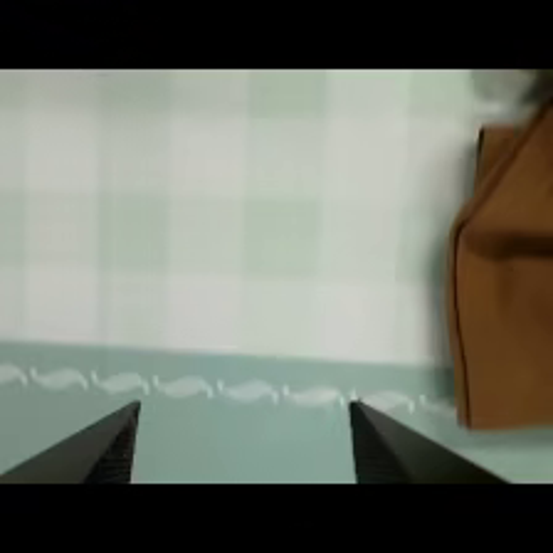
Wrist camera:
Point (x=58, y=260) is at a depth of 32 cm.
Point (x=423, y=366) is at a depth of 30 cm.
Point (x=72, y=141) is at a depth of 31 cm.
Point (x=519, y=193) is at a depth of 27 cm.
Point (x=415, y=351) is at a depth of 30 cm.
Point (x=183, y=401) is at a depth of 32 cm.
